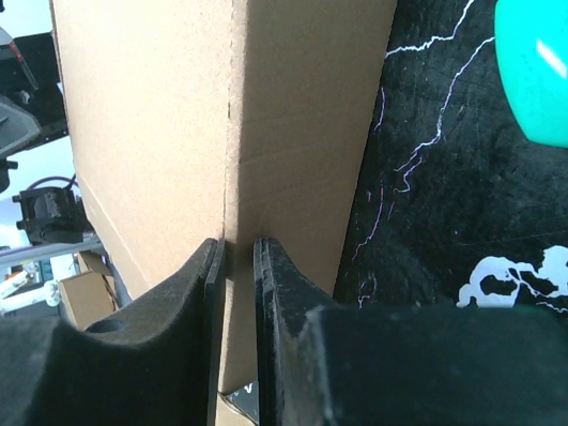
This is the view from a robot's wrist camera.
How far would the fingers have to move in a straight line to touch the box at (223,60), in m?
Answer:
Roughly 0.063 meters
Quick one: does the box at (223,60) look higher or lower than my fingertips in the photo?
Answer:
Higher
